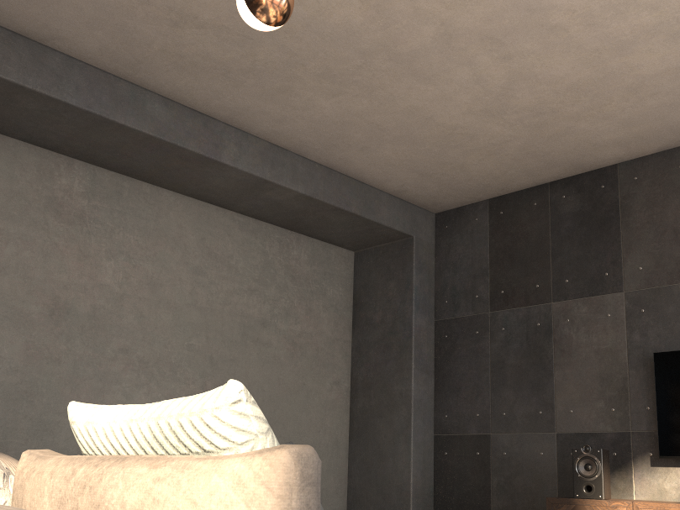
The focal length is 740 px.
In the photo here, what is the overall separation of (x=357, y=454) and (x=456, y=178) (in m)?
2.56

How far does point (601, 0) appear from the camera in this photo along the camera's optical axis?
12.8 feet

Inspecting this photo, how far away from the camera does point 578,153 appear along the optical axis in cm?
561

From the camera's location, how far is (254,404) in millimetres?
1034

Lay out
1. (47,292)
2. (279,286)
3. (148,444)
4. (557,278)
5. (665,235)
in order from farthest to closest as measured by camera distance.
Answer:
(279,286) > (557,278) > (665,235) > (47,292) > (148,444)

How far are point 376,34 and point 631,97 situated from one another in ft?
5.79

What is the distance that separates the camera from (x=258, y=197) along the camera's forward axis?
585cm

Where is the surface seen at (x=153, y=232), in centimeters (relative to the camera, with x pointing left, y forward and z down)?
(140, 560, -17)

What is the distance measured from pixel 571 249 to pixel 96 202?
11.8 ft

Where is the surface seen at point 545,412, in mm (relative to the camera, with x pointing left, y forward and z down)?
(-1594, 5658, 1221)

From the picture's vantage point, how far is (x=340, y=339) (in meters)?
6.80

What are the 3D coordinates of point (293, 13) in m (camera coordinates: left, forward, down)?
(0.25, 4.08, -1.28)

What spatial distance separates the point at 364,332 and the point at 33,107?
346 centimetres

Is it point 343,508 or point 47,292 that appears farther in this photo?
point 343,508

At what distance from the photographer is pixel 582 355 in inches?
219

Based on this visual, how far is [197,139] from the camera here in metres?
5.12

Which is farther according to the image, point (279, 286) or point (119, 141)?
point (279, 286)

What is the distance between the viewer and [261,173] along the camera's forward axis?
18.0 ft

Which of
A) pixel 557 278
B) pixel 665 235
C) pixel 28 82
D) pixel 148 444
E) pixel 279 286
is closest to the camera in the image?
pixel 148 444

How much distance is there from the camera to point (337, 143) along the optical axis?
558cm

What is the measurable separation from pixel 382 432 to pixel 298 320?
1220 mm

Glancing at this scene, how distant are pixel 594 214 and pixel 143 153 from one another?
340 cm

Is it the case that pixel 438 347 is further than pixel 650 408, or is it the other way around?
pixel 438 347
